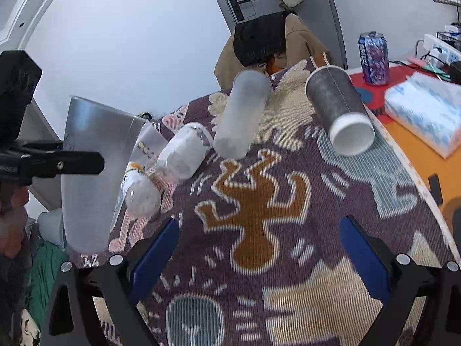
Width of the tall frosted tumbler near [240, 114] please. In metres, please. 0.075 metres.
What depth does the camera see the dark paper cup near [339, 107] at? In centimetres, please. 24.7 centimetres.
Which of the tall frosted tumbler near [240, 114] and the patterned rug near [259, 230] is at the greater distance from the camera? The tall frosted tumbler.
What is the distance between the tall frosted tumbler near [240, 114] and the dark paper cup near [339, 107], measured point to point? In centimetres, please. 17.6 centimetres.
